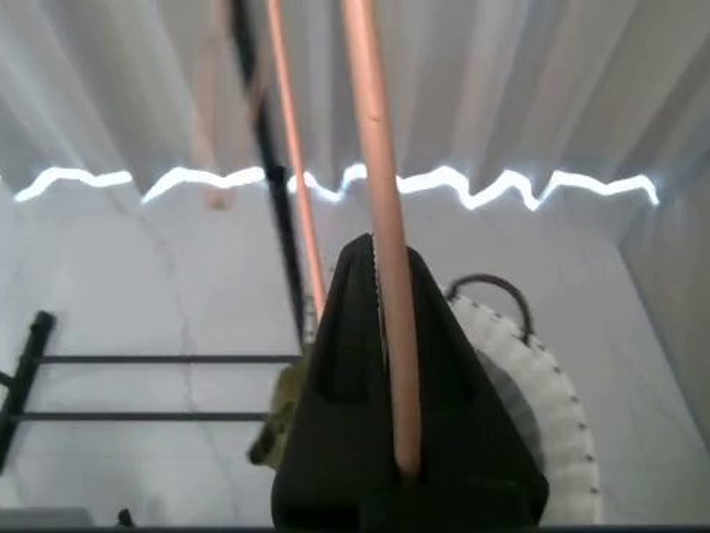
From the camera, how far is the surface at (x=170, y=89) (meters)? Round it.

1.2

What's the z-distance of the surface at (x=604, y=373) from the camera (meters)? Round it.

1.2

Report the depth value at the surface at (x=528, y=131). [meters] Round it.

1.3

So how far away from us is the surface at (x=73, y=98) in this picture (meters)? Round it.

1.2

I need to know: is the surface at (x=86, y=222) over 0.7 metres from the camera?

Yes

What's the camera depth reading for the surface at (x=660, y=147) (meters)? Round it.

1.4

